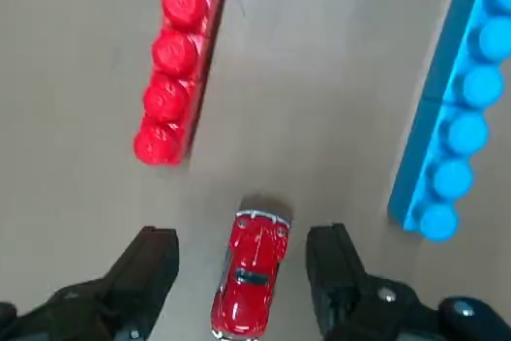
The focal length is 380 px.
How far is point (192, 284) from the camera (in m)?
0.324
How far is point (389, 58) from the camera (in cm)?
29.7
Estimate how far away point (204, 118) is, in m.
0.304
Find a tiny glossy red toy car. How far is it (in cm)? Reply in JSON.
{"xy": [258, 237], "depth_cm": 28.0}
